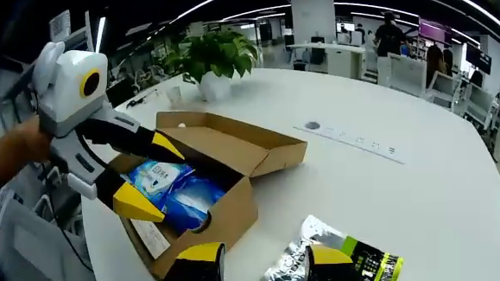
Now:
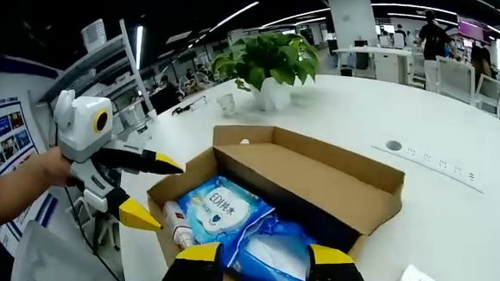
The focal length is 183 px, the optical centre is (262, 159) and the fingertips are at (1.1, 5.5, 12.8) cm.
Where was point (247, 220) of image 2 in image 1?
[175, 178]
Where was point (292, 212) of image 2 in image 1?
[208, 171]
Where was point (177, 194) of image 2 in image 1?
[128, 169]
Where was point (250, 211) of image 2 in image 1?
[178, 174]
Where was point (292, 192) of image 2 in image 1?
[210, 157]
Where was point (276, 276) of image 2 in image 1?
[188, 210]
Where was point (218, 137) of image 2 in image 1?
[160, 121]
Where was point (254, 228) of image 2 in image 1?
[180, 185]
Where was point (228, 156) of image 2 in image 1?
[167, 135]
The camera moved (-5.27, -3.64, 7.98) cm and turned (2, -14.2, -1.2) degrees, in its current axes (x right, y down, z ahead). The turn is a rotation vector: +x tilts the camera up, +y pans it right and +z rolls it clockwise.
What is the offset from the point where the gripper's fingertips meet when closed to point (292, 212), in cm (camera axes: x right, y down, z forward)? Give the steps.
Match in image 1: (208, 171)
Lens distortion: too large to triangulate
Estimated depth ~ 20.3 cm
Right of the camera = (x - centre x) * depth / focal length = (292 - 262) * 20.3 / 183 = 3.3 cm
Down from the camera = (y - centre y) * depth / focal length = (212 - 159) * 20.3 / 183 = 5.9 cm
Offset = (right, down, depth) - fingertips = (3.3, 5.9, 20.3) - (1.1, 5.5, 12.8) = (2.2, 0.4, 7.5) cm
Between the fingers? no
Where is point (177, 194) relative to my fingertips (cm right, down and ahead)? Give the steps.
Match in image 1: (128, 169)
Lens distortion: too large to triangulate
Estimated depth ~ 30.8 cm
Right of the camera ~ -15.8 cm
Down from the camera ~ 6.5 cm
Offset = (right, down, depth) - fingertips = (-15.8, 6.5, 30.8) - (1.1, 5.5, 12.8) = (-16.9, 1.0, 18.0) cm
Between the fingers? no
